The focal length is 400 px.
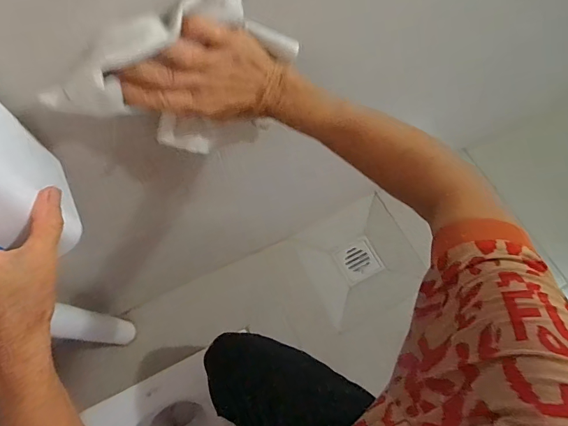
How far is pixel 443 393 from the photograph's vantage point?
262 mm

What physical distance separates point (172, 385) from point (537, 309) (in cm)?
76.5

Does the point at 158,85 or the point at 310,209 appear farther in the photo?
the point at 310,209

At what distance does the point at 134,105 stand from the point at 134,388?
0.672 m

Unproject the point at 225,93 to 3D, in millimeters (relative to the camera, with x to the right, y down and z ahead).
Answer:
(-52, -106, 350)

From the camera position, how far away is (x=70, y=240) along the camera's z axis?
1.112 feet

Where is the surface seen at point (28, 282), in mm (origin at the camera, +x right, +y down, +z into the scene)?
(-173, 47, 269)

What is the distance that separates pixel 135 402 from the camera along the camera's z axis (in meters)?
0.799

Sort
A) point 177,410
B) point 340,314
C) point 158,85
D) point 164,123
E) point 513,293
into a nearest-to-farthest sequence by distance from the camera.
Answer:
1. point 513,293
2. point 158,85
3. point 164,123
4. point 340,314
5. point 177,410

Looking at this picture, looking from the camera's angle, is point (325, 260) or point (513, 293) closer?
point (513, 293)

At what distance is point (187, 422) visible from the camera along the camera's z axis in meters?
0.973

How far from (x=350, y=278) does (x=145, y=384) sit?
1.609ft

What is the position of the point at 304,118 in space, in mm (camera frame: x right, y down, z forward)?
(19, -89, 374)

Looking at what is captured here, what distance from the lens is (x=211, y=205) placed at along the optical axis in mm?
903

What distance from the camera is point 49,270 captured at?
0.280 metres

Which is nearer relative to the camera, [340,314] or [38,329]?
[38,329]

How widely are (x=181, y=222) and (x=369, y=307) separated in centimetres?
46.3

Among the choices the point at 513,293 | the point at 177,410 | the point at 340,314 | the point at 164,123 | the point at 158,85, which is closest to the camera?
the point at 513,293

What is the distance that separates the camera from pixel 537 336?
227 millimetres

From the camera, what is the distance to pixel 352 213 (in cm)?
92.4

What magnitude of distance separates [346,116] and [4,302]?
0.979 ft

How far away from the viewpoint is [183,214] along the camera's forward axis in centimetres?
88.6

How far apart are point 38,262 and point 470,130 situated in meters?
1.086
